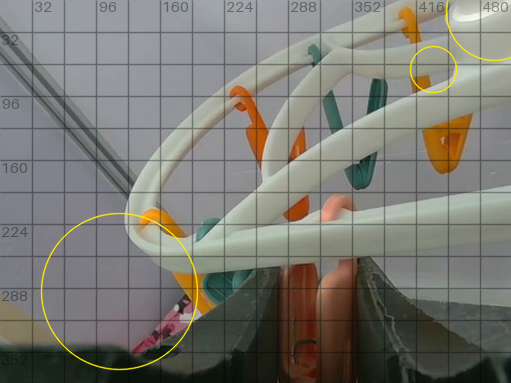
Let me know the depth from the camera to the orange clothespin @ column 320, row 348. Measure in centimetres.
11.8 centimeters.

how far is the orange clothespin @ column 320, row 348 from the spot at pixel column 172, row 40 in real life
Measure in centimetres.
52.8 centimeters.

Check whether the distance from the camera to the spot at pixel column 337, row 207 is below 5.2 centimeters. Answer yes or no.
No.

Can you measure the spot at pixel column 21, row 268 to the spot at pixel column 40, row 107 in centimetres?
24.8 centimeters.

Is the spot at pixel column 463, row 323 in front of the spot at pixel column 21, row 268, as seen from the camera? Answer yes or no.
Yes.

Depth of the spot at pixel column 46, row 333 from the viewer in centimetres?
42.7 centimeters.

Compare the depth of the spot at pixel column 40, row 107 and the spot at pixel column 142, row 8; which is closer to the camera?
The spot at pixel column 142, row 8.

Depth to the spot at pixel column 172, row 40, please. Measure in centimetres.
58.3 centimeters.

